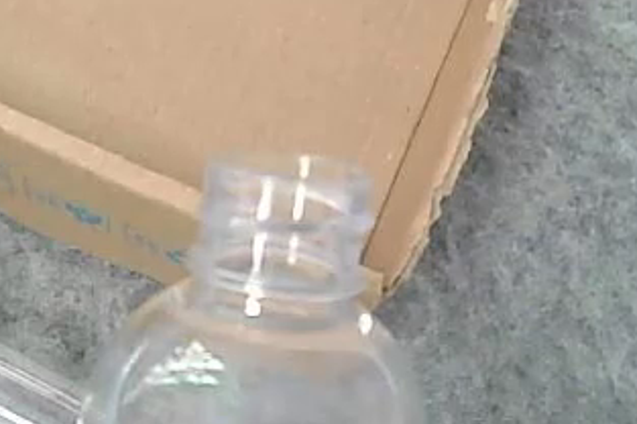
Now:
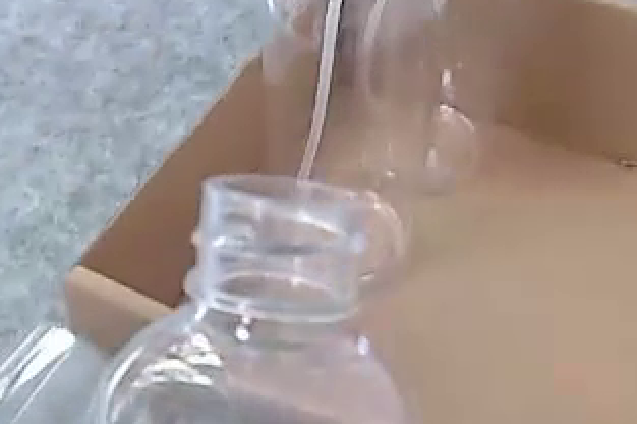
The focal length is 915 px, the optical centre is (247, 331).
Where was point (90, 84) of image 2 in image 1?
out of view
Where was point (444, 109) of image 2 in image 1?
out of view
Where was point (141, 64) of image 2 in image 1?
out of view
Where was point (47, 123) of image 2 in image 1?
out of view
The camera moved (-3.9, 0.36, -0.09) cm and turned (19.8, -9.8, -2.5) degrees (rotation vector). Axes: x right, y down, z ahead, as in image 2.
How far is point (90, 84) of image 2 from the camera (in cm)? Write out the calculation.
Match in image 1: out of view, so can't triangulate
Estimated depth ≈ 32.3 cm
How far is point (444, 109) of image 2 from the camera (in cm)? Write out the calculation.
Match in image 1: out of view, so can't triangulate
Estimated depth ≈ 27.6 cm
